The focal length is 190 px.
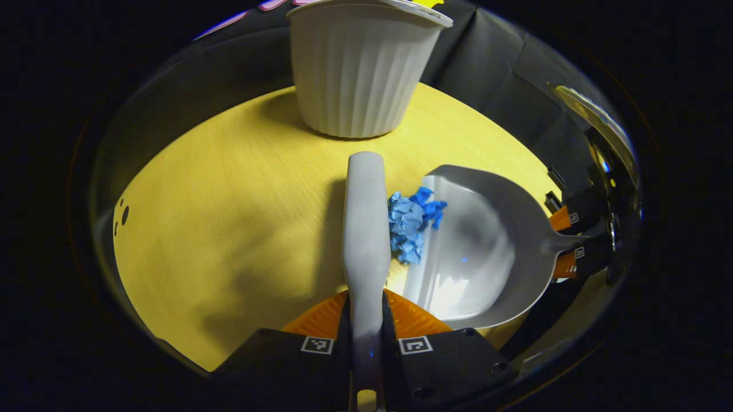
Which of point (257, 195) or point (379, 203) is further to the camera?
point (257, 195)

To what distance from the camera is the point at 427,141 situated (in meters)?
0.277

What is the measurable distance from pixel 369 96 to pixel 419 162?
0.126 metres

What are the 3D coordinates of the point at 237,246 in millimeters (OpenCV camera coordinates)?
(-142, 44, 163)

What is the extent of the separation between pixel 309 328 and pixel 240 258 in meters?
0.127

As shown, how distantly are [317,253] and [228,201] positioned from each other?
0.138 m

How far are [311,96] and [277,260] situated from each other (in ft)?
0.737

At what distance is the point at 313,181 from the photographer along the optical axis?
0.696 ft

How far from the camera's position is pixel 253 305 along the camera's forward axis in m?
0.138

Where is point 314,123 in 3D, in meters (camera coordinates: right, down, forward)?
(-0.076, -0.147, 0.233)

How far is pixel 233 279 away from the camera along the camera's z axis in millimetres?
146

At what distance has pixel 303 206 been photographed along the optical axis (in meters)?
0.195

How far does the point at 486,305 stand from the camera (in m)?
0.151

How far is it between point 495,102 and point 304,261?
2.655ft

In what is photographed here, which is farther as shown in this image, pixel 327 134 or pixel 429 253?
pixel 327 134

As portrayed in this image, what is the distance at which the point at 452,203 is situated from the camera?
8.31 inches

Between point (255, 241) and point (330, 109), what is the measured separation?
201 mm

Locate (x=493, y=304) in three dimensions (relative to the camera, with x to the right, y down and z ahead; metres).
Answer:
(0.150, 0.125, 0.149)

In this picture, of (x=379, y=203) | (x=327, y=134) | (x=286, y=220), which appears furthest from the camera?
(x=327, y=134)

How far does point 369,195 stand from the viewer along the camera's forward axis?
14.2 cm

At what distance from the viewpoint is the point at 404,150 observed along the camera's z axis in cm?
25.6

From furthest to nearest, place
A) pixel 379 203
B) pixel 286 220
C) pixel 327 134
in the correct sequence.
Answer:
pixel 327 134 > pixel 286 220 > pixel 379 203

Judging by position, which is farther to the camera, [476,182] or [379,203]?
[476,182]
